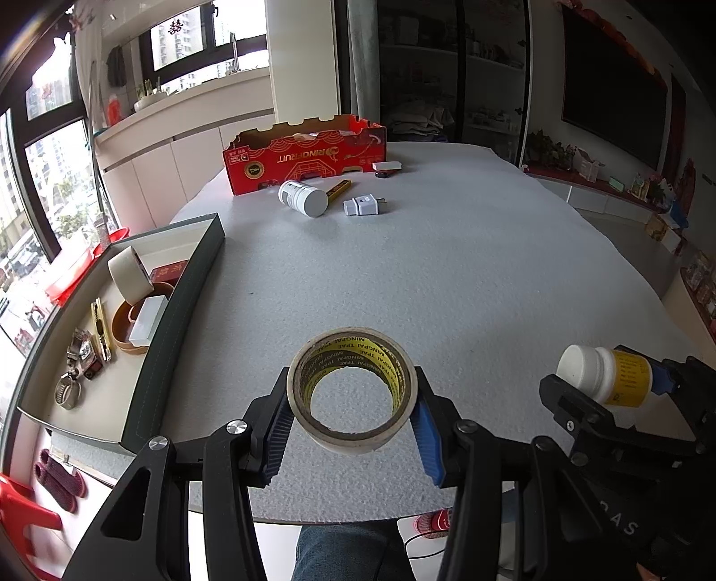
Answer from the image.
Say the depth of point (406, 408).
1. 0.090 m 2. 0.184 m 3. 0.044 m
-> 1.
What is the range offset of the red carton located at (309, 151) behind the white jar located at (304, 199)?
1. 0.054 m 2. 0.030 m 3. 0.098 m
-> 3.
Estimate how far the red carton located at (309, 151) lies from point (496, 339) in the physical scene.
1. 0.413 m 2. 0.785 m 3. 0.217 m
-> 1.
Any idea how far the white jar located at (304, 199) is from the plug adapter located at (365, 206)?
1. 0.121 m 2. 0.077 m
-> 2.
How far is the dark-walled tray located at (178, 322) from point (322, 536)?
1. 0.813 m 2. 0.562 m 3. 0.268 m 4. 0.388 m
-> 3.
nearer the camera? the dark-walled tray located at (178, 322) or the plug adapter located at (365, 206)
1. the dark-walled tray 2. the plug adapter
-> 1.
